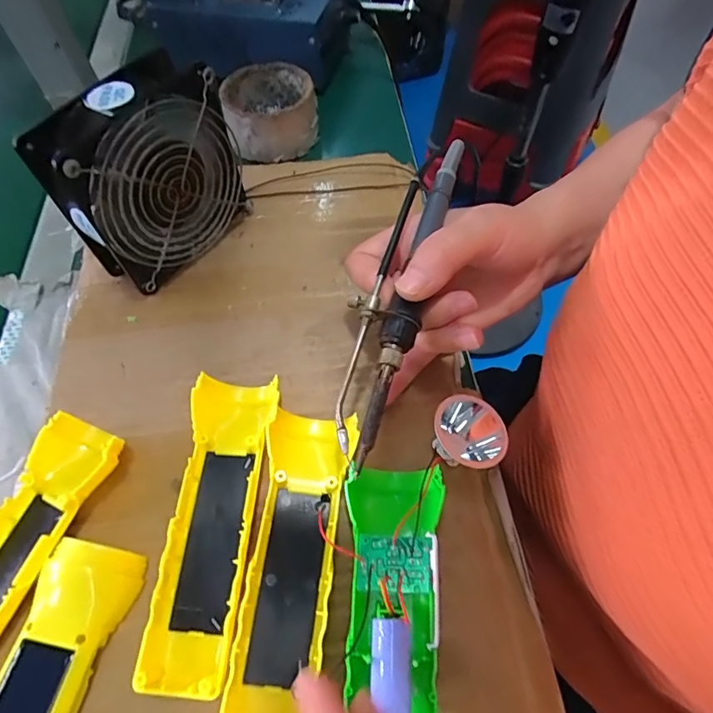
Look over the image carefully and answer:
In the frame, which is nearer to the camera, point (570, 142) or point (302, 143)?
point (302, 143)

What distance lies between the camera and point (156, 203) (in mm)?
317

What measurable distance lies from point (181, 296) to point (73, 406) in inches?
4.18

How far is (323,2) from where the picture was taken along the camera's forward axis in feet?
1.457

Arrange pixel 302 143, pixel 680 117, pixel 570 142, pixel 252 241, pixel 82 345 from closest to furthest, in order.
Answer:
pixel 680 117
pixel 82 345
pixel 252 241
pixel 302 143
pixel 570 142

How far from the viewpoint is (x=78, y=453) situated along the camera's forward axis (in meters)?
0.286

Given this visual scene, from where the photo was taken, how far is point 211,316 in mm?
344

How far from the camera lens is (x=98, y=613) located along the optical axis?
235 millimetres

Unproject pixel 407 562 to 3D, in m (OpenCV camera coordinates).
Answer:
(0.025, 0.103, 0.234)

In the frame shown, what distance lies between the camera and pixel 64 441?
285 millimetres

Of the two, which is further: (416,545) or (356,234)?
(356,234)

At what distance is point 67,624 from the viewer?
0.228 metres

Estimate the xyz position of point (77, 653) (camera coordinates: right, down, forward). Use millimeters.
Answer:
(-134, 142, 226)

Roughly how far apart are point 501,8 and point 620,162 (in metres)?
0.911

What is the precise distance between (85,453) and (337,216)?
26.0 cm

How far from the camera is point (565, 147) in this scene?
1.160 metres

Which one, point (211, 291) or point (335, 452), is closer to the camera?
point (335, 452)

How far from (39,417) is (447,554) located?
0.276m

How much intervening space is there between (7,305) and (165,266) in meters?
0.136

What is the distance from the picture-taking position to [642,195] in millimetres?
245

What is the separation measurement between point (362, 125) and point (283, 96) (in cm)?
14.4

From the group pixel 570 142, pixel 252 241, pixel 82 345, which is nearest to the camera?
pixel 82 345

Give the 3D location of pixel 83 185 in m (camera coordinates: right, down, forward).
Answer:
(-0.160, -0.100, 0.276)
